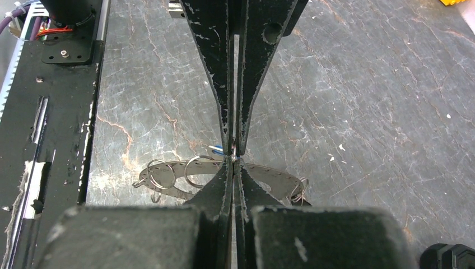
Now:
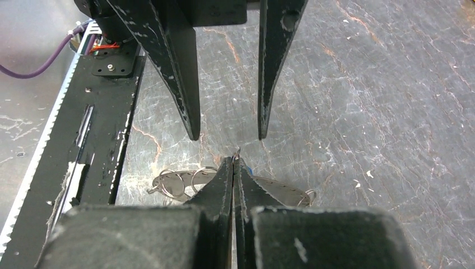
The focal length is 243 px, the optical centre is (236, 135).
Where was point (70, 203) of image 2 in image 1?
[32, 206]
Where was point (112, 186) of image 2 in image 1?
[80, 183]
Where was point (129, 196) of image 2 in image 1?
[101, 191]
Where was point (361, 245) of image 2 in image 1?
on the gripper
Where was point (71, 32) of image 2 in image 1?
[10, 14]
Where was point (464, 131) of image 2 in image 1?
[419, 102]
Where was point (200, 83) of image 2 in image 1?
[168, 67]
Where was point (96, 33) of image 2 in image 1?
[42, 15]
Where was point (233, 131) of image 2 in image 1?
[207, 116]
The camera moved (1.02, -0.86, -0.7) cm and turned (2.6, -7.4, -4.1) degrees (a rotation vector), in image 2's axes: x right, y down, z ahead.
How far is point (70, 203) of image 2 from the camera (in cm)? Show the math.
Same point in image 1: (32, 206)
Lens distortion: small
Corrected for the turn = (32, 206) rotated by (-2.6, 7.4, 4.1) degrees = (74, 198)
Disparity in y = 198 − 203 = -5 px, too small to triangulate
Estimated depth ≈ 32.2 cm
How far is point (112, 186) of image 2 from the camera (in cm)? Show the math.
Same point in image 1: (80, 183)
Lens distortion: small
Corrected for the turn = (80, 183) rotated by (-2.6, 7.4, 4.1) degrees = (117, 181)
Disparity in x = 117 − 112 = 5 px, too small to triangulate
Estimated depth ≈ 33.2 cm
